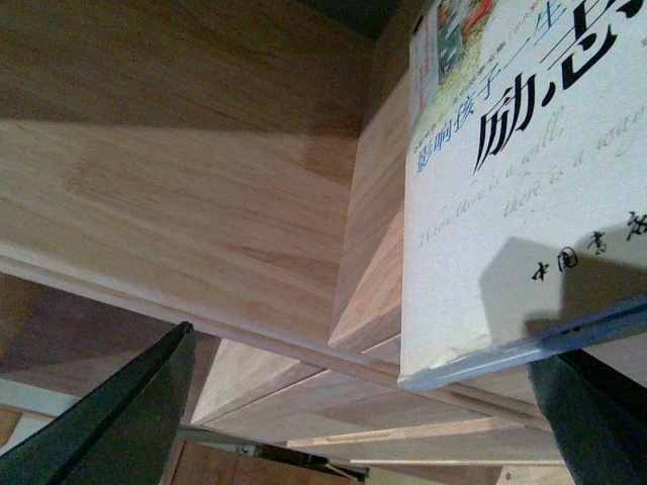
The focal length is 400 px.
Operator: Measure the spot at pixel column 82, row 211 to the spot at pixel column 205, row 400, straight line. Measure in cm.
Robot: 49.3
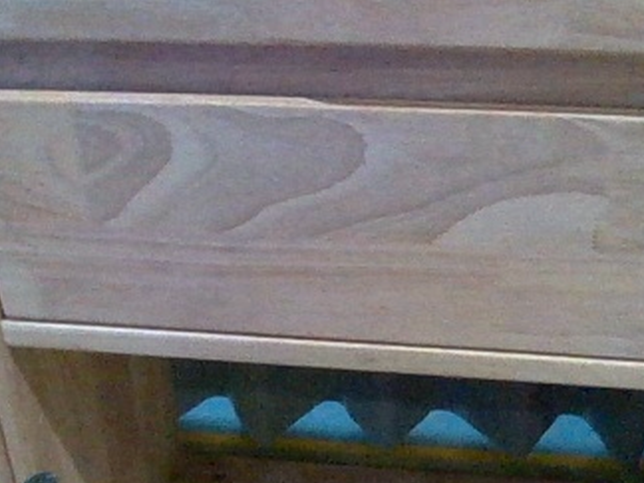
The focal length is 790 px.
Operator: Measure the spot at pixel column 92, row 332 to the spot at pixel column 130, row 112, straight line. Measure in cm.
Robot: 14.2
